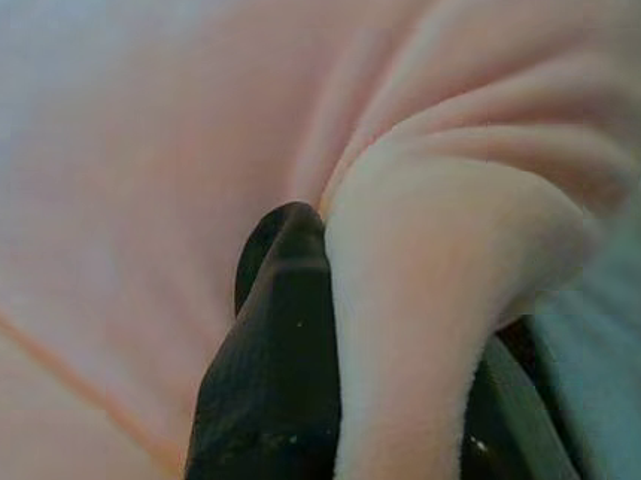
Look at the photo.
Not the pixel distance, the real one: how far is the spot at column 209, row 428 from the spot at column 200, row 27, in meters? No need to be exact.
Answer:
0.08
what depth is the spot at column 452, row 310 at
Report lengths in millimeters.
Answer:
63
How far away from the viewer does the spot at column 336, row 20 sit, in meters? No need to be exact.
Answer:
0.12
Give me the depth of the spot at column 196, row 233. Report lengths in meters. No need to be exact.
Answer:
0.11
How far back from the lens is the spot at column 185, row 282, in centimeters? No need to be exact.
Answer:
10
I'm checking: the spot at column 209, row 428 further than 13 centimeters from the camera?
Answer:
Nope.
